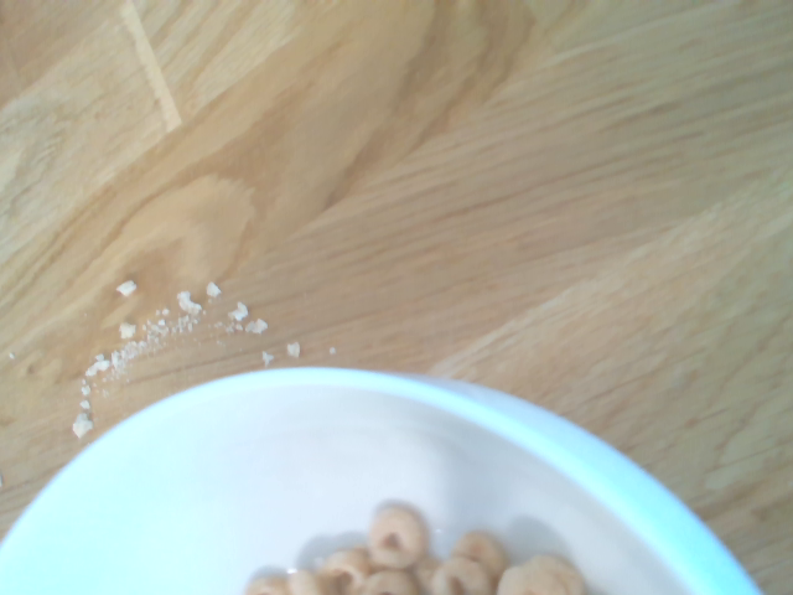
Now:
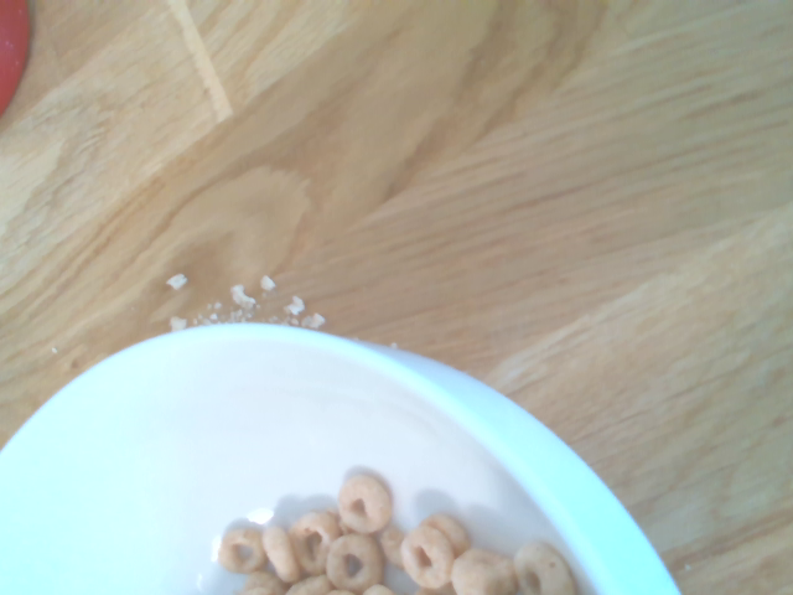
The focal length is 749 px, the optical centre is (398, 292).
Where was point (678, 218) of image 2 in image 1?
[599, 226]
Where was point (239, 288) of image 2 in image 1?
[186, 294]
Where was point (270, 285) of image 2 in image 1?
[216, 292]
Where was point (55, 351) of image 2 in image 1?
[12, 357]
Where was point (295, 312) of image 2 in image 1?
[239, 318]
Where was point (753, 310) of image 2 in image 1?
[669, 315]
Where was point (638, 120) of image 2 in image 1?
[563, 131]
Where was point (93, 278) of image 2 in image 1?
[48, 285]
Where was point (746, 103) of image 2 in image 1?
[663, 114]
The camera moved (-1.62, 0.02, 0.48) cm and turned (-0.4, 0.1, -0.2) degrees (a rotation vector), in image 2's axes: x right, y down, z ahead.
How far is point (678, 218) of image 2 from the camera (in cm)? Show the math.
Same point in image 1: (599, 226)
Lens distortion: small
With the camera's turn undone = (599, 226) rotated by (0.4, -0.1, 0.2) degrees = (598, 221)
Disparity in x = 598 - 678 = -80 px
Pixels from centre = 598 - 398 = 200 px
Depth = (focal length · move right - pixels from centre · move ahead) / disparity = (749 · (-1.62) - 200 · 0.48) / (-80) = (-1213.38 - 96) / (-80) = -1309.38 / (-80) = 16.4 cm
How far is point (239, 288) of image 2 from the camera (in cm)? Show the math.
Same point in image 1: (186, 294)
Lens distortion: small
With the camera's turn undone = (186, 294) rotated by (0.4, -0.1, 0.2) degrees = (185, 288)
Disparity in x = 185 - 239 = -54 px
Pixels from centre = 185 - 398 = -213 px
Depth = (focal length · move right - pixels from centre · move ahead) / disparity = (749 · (-1.62) - (-213) · 0.48) / (-54) = (-1213.38 - (-102.24)) / (-54) = -1111.14 / (-54) = 20.6 cm
